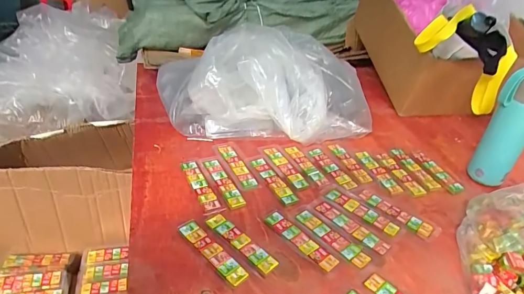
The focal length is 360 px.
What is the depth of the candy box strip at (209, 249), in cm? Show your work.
Endpoints: (183, 223), (242, 282)
Actual size ≈ 10.9 cm
Size in pixels = √((242 - 183)² + (282 - 223)²) = 83 px
Depth = focal length · actual size / size in pixels = 360 · 10.9 / 83 = 47.3 cm
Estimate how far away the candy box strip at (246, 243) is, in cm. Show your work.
Endpoints: (211, 216), (272, 270)
Actual size ≈ 11.0 cm
Size in pixels = √((272 - 211)² + (270 - 216)²) = 81 px
Depth = focal length · actual size / size in pixels = 360 · 11.0 / 81 = 48.9 cm
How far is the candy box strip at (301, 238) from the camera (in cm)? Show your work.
Endpoints: (268, 214), (334, 267)
Actual size ≈ 11.7 cm
Size in pixels = √((334 - 268)² + (267 - 214)²) = 85 px
Depth = focal length · actual size / size in pixels = 360 · 11.7 / 85 = 49.6 cm
